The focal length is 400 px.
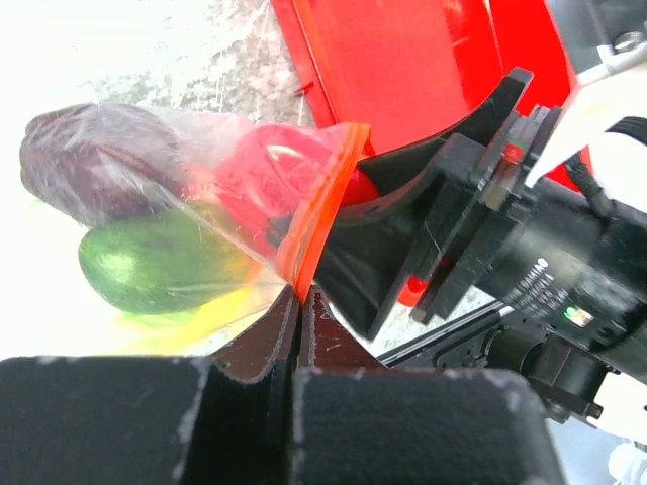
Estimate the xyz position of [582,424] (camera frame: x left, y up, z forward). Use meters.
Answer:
(-0.420, -0.290, 0.631)

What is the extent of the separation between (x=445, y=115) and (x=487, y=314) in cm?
25.8

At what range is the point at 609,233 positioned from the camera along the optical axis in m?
0.149

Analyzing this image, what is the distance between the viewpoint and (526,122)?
0.147 metres

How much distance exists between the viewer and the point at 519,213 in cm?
13.1

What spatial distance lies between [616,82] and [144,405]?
0.493ft

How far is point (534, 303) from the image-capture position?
160mm

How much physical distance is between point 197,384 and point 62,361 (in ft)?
0.038

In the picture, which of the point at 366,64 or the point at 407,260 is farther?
the point at 366,64

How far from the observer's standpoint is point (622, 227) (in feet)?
0.488

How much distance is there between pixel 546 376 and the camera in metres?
0.411

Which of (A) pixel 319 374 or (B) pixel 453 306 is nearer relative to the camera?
(A) pixel 319 374

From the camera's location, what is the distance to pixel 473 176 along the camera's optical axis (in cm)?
11.9

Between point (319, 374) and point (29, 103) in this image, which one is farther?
point (29, 103)

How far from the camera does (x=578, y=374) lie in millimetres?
390

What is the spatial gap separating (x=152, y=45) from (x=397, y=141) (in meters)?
0.247

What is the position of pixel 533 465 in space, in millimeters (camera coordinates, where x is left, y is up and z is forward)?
(-15, -16, 28)

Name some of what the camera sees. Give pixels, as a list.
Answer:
- zipper (324, 197)
- zip-top bag (192, 172)
